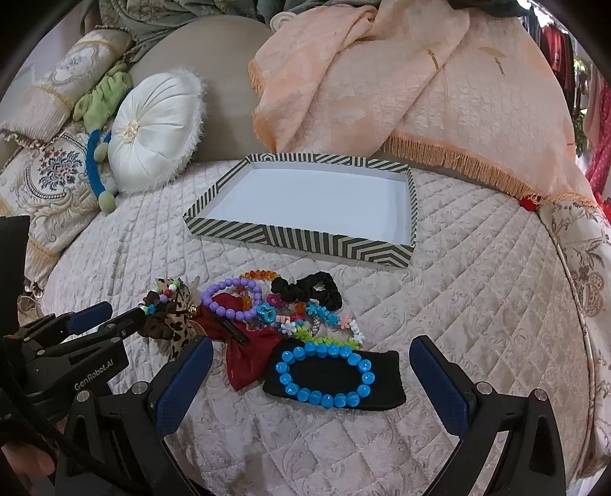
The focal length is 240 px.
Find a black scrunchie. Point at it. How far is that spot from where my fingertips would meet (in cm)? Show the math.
Where the fingertips would meet: pixel (309, 335), depth ≈ 12.9 cm
Black scrunchie: pixel (300, 292), depth ≈ 22.9 cm
Forward = object depth − fingertip depth = 22.9 − 12.9 = 10.0 cm
Right of the fingertips ≈ -0.8 cm
Down from the fingertips ≈ -1.6 cm
Distance = √(forward² + right² + down²) = √(10.0² + (-0.8)² + (-1.6)²) = 10.2 cm
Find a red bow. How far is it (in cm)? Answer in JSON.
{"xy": [247, 360], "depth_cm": 18.4}
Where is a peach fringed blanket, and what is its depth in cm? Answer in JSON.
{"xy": [366, 79], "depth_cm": 34.7}
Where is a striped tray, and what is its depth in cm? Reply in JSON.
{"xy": [338, 245], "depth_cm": 26.9}
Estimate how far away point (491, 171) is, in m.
0.368
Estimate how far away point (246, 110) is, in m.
0.493
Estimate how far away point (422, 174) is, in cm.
42.3
